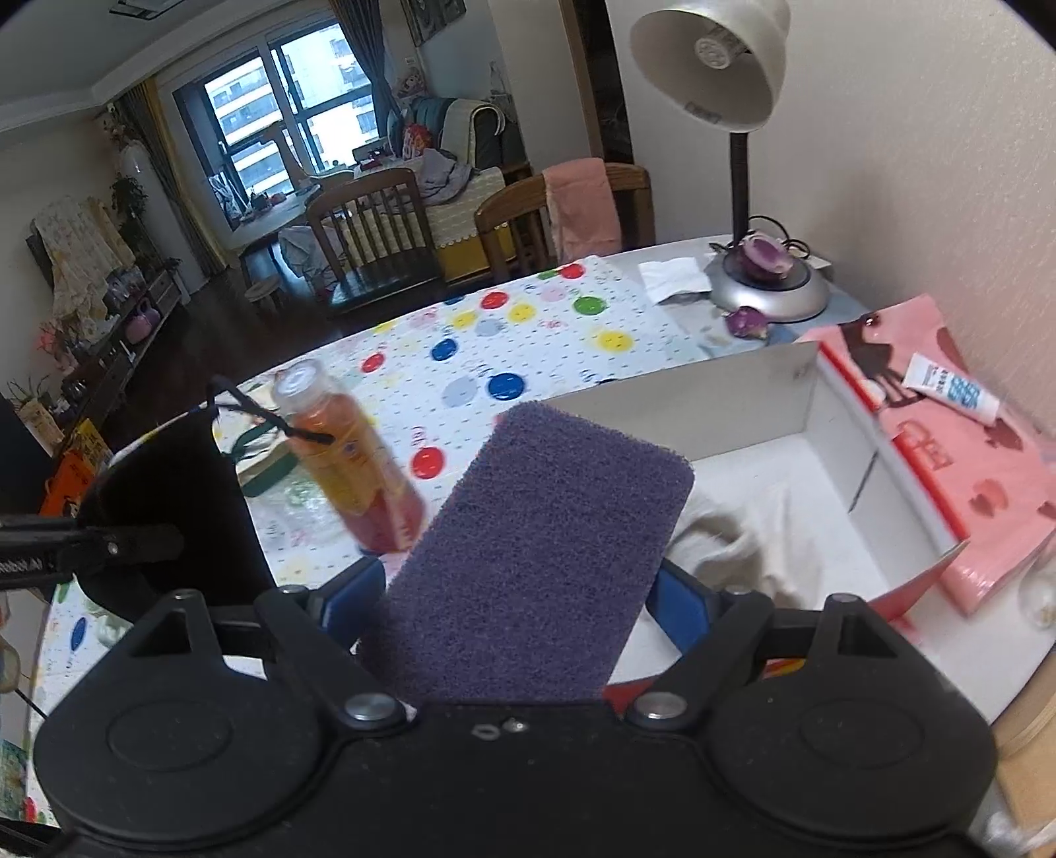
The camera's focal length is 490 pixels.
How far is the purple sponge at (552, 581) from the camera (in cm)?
13.9
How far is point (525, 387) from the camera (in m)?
0.53
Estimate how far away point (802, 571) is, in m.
0.27
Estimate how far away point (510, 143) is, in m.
1.76
